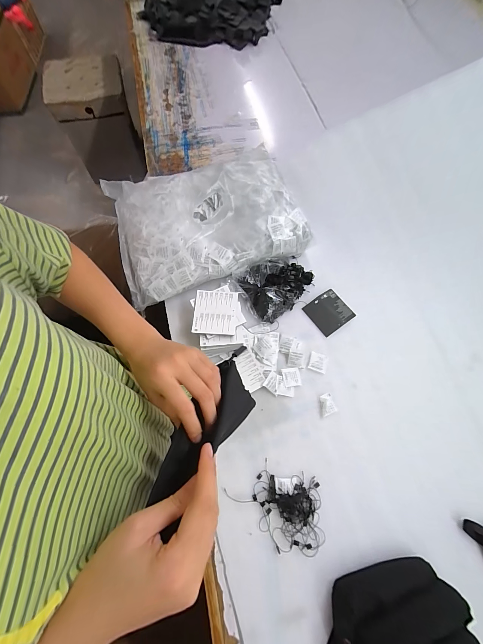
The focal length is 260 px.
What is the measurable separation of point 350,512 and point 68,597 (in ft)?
1.531

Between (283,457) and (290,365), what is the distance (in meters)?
0.182

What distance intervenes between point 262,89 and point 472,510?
146.8cm

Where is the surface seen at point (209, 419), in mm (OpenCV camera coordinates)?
(-32, 98, 268)

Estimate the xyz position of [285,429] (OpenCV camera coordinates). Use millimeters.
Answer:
(88, 217, 533)

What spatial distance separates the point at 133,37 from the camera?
1.102 metres

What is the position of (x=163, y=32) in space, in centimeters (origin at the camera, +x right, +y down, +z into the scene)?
(-32.9, -122.5, 111.9)

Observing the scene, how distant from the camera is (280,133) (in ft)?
3.460

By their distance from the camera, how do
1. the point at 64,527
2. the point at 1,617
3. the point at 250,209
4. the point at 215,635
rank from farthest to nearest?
the point at 250,209 → the point at 215,635 → the point at 64,527 → the point at 1,617

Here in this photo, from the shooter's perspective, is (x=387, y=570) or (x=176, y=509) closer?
(x=176, y=509)

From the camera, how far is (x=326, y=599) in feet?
1.414

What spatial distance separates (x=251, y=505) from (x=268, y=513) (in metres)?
0.032

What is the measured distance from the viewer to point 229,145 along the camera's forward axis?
88.1 cm

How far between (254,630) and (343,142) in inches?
43.78

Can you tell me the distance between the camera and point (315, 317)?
626mm

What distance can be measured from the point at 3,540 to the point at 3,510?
0.056 feet

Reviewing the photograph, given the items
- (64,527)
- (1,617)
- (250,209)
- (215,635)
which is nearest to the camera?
(1,617)

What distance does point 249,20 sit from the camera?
1194 millimetres

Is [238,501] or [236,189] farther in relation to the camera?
[236,189]

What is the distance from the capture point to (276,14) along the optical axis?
4.379ft

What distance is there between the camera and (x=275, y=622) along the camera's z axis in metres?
0.422

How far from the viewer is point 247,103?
105.4 centimetres

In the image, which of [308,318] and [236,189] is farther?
[236,189]
